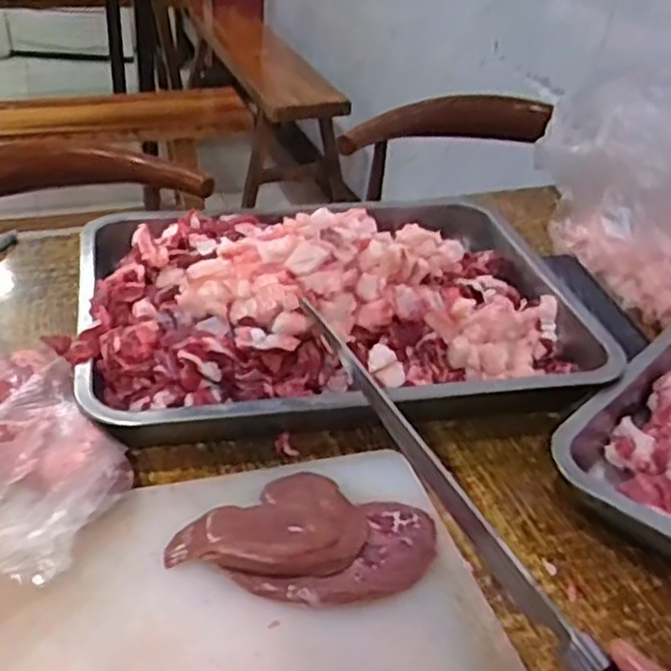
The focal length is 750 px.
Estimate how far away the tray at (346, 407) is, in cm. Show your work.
Edges: (73, 375), (622, 350)
Actual size ≈ 44.3 cm
Size in pixels = √((622 - 73)² + (375 - 350)²) = 550 px
Depth = focal length · actual size / size in pixels = 750 · 44.3 / 550 = 60.4 cm
